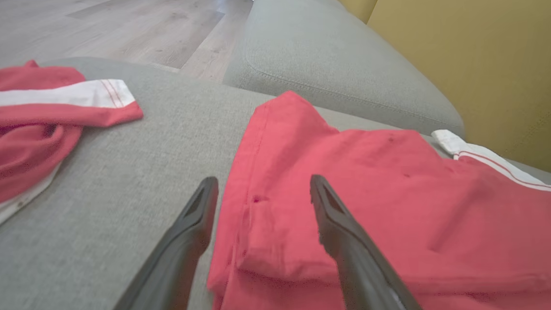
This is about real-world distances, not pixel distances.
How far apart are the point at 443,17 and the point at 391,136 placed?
802 mm

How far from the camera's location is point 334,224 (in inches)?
3.16

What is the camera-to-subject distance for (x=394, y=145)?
239 mm

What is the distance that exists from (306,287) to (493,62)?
0.740 meters

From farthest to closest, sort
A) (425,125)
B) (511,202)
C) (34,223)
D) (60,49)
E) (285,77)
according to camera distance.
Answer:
(60,49) > (425,125) > (285,77) > (511,202) > (34,223)

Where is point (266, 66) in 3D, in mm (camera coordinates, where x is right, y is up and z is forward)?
(-19, 174, 471)

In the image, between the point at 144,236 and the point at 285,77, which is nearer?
the point at 144,236

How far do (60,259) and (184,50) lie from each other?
1.337m

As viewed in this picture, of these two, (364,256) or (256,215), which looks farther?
(256,215)

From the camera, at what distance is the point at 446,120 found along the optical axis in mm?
532

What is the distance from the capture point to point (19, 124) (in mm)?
130

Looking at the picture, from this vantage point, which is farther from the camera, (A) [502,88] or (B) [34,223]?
(A) [502,88]

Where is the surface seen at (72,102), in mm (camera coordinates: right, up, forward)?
(-153, 40, 169)

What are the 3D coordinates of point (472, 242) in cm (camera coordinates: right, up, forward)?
(14.6, -6.5, 17.6)

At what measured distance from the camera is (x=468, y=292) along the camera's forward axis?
5.29 inches

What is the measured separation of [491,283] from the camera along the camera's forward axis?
0.447 feet

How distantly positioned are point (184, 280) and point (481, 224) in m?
0.230

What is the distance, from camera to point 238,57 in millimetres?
512

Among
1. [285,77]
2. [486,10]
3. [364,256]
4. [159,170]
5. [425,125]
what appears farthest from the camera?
[486,10]

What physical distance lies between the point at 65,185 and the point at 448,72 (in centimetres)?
88.2

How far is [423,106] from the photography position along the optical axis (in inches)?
20.54

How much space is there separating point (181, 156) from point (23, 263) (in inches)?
4.14

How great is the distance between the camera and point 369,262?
0.218 feet
